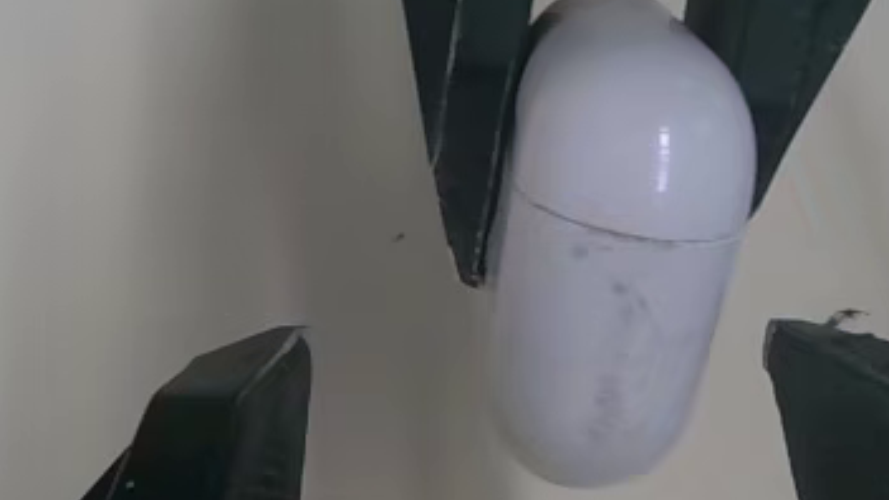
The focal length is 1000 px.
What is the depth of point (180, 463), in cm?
7.1
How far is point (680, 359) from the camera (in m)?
0.090
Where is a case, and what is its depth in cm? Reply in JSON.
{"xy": [620, 261], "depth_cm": 8.5}
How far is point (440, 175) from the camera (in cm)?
9.7
